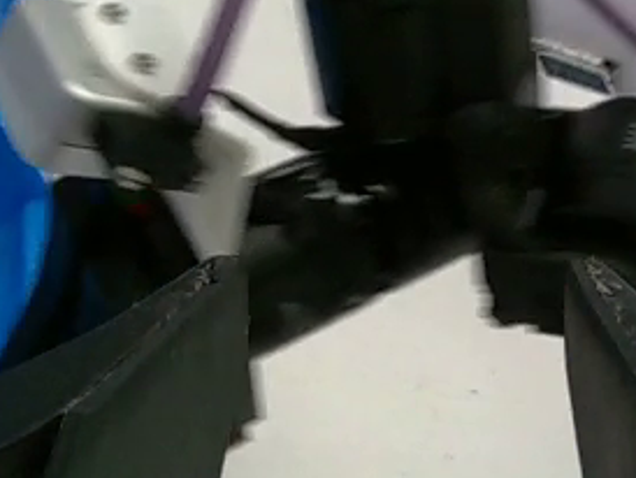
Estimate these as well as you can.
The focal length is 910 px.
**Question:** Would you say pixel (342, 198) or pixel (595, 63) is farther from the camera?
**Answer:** pixel (595, 63)

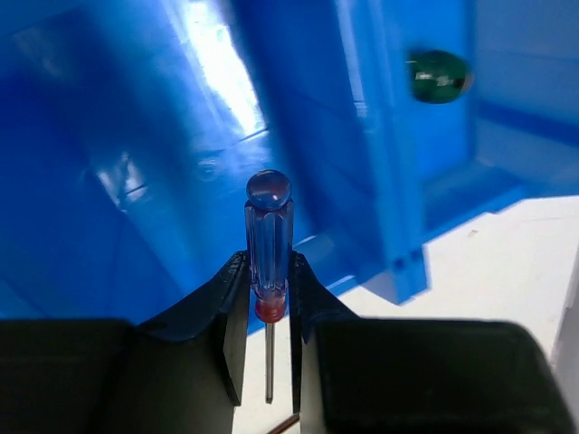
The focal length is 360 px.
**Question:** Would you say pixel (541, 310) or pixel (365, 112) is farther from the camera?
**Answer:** pixel (541, 310)

